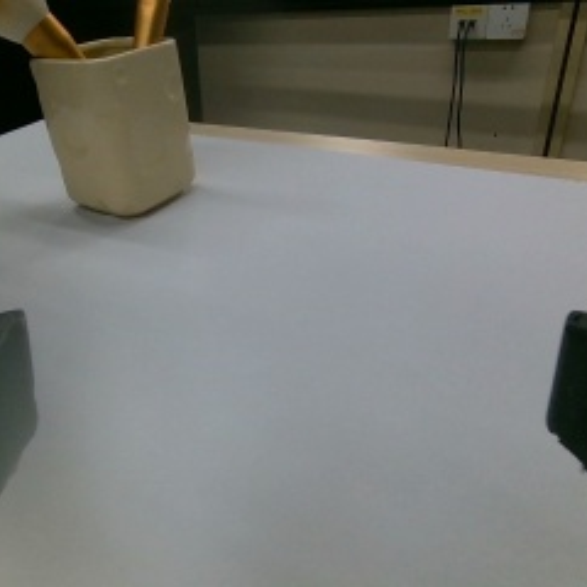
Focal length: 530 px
<question>Would a gripper entering from the left border of the photo reach the cup sooner than one entering from the right border?</question>
<answer>Yes.</answer>
<question>If the cup were pushed a little toward the right edge of the frame, would it get farther from the centre?</question>
<answer>No.</answer>
